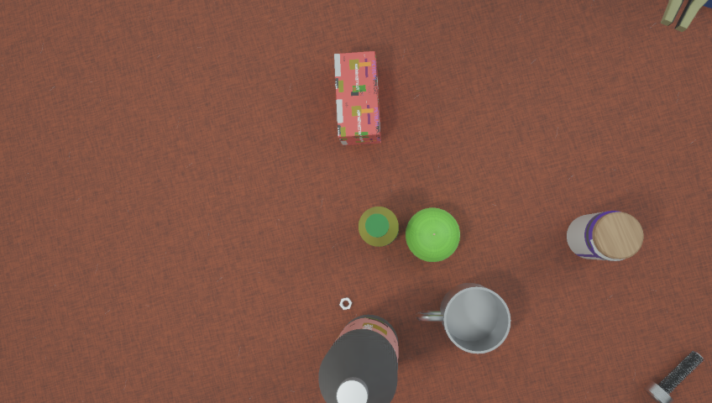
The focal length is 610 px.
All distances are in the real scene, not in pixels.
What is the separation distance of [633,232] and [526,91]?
0.884 feet

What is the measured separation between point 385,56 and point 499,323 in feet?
1.42

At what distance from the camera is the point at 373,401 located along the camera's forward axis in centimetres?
63.5

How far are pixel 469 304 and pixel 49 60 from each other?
0.76 m

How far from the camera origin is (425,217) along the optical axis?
33.45 inches

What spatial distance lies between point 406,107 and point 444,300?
0.29 meters

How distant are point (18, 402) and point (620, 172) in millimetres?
977

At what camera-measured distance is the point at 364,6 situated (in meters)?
0.94

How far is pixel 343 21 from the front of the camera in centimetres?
94.3

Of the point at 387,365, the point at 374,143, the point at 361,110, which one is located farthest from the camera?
the point at 374,143

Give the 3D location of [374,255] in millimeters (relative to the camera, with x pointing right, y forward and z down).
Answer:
(28, 914, 81)

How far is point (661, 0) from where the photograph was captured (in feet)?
2.98

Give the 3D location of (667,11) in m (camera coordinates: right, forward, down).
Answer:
(0.299, 0.585, -0.183)

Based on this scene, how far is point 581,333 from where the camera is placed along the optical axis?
884mm

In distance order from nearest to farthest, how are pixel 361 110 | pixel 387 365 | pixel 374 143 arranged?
pixel 387 365 < pixel 361 110 < pixel 374 143

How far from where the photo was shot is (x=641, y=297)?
88.1cm

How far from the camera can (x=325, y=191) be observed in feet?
3.04

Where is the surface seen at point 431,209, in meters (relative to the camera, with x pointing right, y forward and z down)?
(0.108, 0.861, 0.011)

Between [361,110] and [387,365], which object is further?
[361,110]

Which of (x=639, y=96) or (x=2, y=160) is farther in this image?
(x=2, y=160)

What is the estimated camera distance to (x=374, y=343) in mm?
674

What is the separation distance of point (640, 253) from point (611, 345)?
0.14 metres
